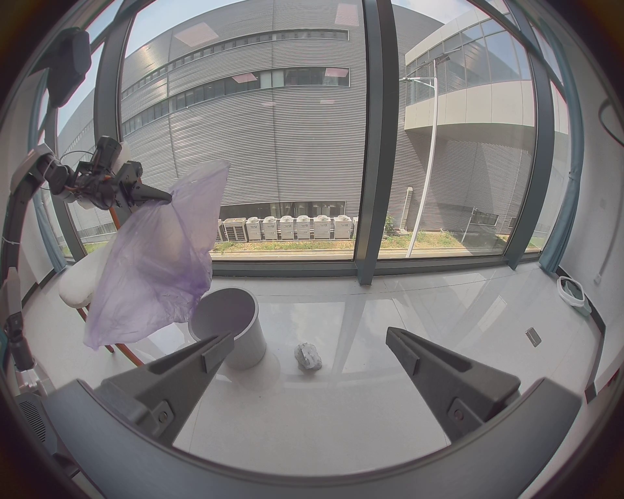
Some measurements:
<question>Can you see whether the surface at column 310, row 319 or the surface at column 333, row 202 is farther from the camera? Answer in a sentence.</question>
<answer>Looking at the surface at column 310, row 319 and the surface at column 333, row 202, the one further back is the surface at column 333, row 202.</answer>
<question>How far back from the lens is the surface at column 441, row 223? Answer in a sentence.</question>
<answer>The distance from the camera to the surface at column 441, row 223 is 0.872 m.</answer>
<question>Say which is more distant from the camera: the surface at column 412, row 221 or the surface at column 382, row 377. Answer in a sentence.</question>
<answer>Depth comparison of the surface at column 412, row 221 and the surface at column 382, row 377: the farther is the surface at column 412, row 221.</answer>
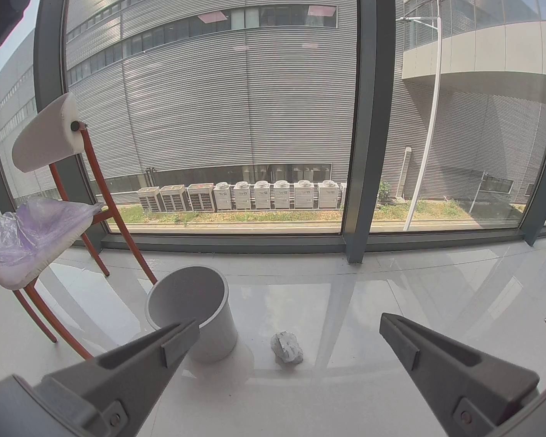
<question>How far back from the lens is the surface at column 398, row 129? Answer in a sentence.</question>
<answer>The distance from the camera to the surface at column 398, row 129 is 0.695 m.</answer>
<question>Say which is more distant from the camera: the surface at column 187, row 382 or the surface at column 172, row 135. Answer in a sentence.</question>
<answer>Depth comparison of the surface at column 187, row 382 and the surface at column 172, row 135: the farther is the surface at column 172, row 135.</answer>
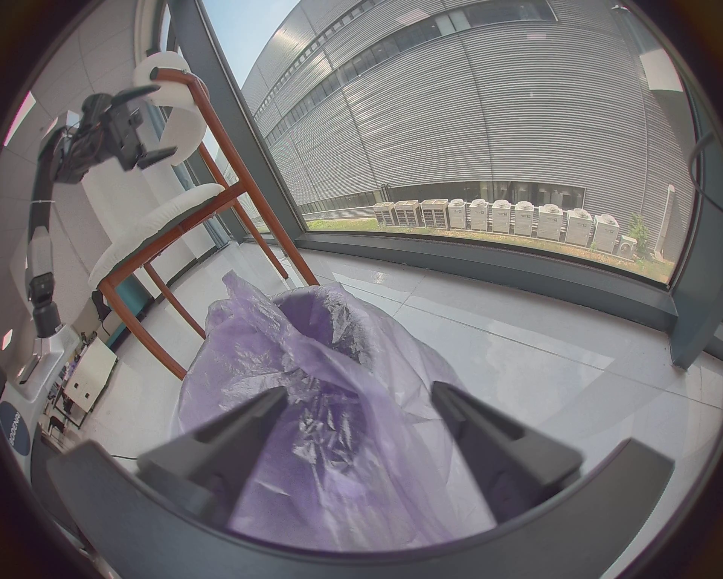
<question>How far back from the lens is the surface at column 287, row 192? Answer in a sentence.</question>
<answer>The distance from the camera to the surface at column 287, row 192 is 0.921 m.</answer>
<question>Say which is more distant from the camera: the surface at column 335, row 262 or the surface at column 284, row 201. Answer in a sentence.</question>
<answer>Depth comparison of the surface at column 335, row 262 and the surface at column 284, row 201: the farther is the surface at column 284, row 201.</answer>
